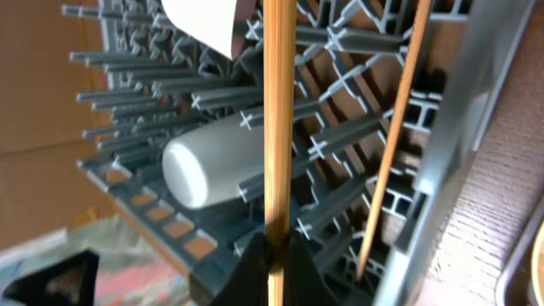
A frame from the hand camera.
How far away does the surface at (x=384, y=208) sit from the point where this was shot? approx. 21.3cm
Let me know the depth of the surface at (x=457, y=38). approx. 16.7cm
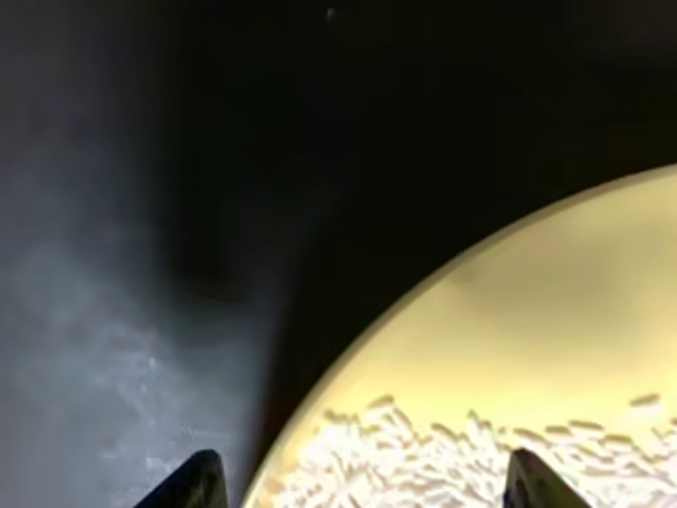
How far away does the surface at (x=506, y=162) sit from the point where this was shot? approx. 12.4cm
Let me know the depth of the surface at (x=439, y=237). approx. 12.5cm
